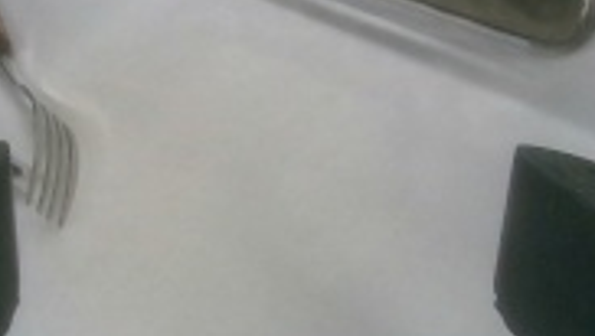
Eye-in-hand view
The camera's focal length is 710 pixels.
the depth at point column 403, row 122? Close to 0.233 metres.
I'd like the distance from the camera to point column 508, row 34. The camera is 0.249 metres from point column 508, row 34.
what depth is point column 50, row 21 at 0.303 metres from the camera.
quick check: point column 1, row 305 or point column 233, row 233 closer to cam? Point column 1, row 305 is the nearer one.
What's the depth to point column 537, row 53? I'd estimate 0.241 metres.
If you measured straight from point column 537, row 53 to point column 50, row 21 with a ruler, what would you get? They're about 0.198 metres apart.
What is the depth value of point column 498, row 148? 0.221 metres, roughly.
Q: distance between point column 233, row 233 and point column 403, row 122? Around 0.065 metres, point to point.
